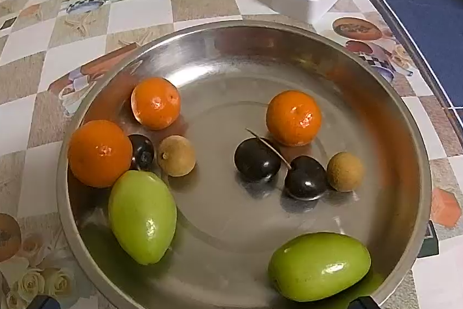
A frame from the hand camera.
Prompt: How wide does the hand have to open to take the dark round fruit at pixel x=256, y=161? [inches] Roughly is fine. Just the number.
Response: 1

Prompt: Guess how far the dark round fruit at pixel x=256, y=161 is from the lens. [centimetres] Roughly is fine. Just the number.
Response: 20

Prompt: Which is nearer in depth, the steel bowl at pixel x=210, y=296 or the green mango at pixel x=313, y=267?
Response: green mango

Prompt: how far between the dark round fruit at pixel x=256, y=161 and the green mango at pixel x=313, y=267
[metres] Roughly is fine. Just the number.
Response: 0.07

